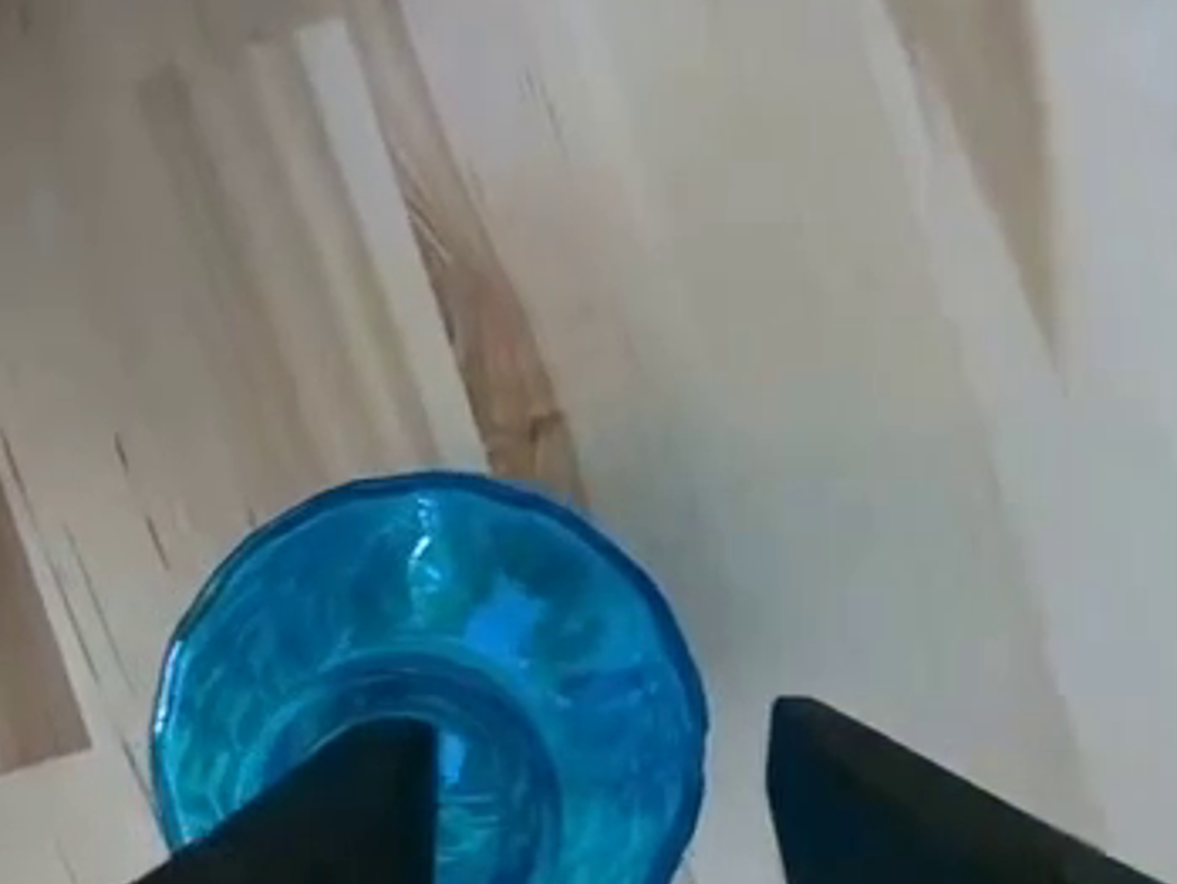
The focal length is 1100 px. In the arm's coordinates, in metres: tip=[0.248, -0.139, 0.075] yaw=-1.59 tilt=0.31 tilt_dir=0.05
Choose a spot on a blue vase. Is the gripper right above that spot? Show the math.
Blue vase: pixel (433, 602)
Going straight down, the gripper lands at: (614, 725)
Error right in the picture: about -0.020 m
Error up in the picture: about 0.014 m
Picture right, in the arm's axes = (cos(yaw), sin(yaw)) = (cos(-1.59), sin(-1.59)) = (-0.019, -1.000)
Picture up, in the arm's axes = (-sin(yaw), cos(yaw)) = (1.000, -0.019)
Move = error right * picture right + error up * picture up = -0.020 * (-0.019, -1.000) + 0.014 * (1.000, -0.019) = (0.014, 0.020) m
Target = tip + move = (0.248, -0.139) + (0.014, 0.020) = (0.262, -0.119) m
Length of the move = sqrt(0.014^2 + 0.020^2) = 0.024 m
Lined up (within 0.02 m)? 0.024 >= 0.02, so no
